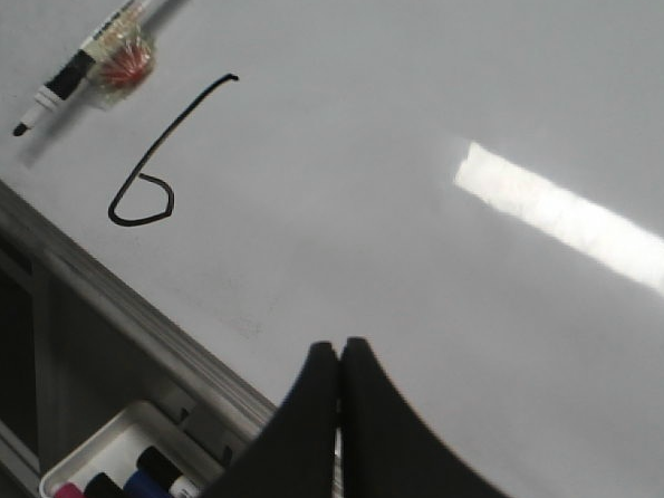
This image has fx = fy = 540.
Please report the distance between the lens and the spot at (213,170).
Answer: 30.0cm
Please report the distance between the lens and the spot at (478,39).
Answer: 29.0cm
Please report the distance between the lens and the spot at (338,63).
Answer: 30.2cm
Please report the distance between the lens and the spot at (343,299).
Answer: 27.0cm
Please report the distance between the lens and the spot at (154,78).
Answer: 32.1cm
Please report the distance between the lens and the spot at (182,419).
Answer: 39.1cm
